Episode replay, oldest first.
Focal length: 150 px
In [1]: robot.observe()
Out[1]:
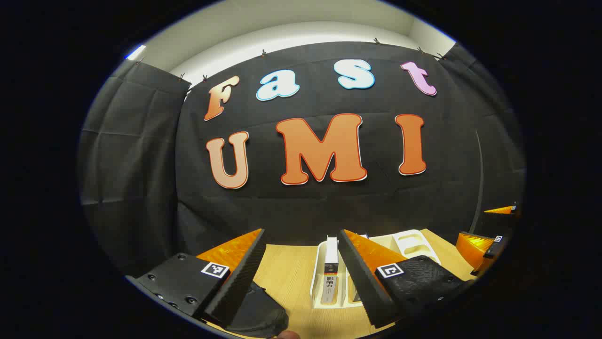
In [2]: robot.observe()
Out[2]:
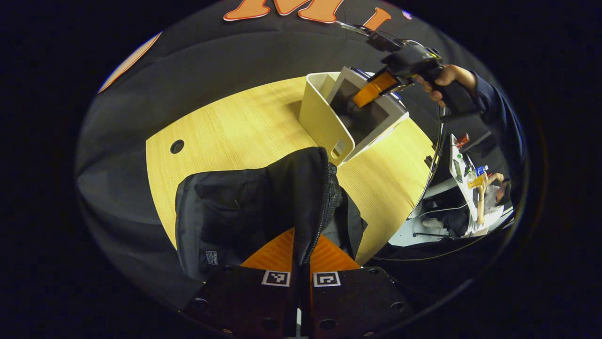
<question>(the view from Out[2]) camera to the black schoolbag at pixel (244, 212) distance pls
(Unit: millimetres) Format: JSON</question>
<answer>{"estimate_mm": 322}</answer>
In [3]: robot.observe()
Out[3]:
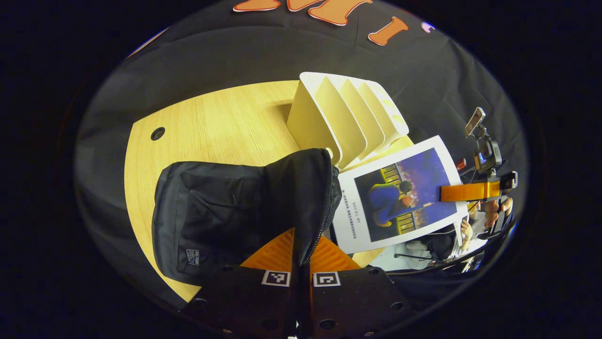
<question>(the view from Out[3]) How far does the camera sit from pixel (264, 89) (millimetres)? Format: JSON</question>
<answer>{"estimate_mm": 478}</answer>
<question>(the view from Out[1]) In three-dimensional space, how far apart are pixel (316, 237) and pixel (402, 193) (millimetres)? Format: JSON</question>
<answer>{"estimate_mm": 357}</answer>
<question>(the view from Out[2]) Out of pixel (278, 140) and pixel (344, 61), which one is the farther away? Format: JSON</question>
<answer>{"estimate": "pixel (344, 61)"}</answer>
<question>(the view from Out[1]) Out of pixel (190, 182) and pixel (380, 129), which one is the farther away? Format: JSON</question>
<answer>{"estimate": "pixel (190, 182)"}</answer>
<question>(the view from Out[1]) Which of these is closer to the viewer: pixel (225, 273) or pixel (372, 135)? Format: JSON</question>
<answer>{"estimate": "pixel (225, 273)"}</answer>
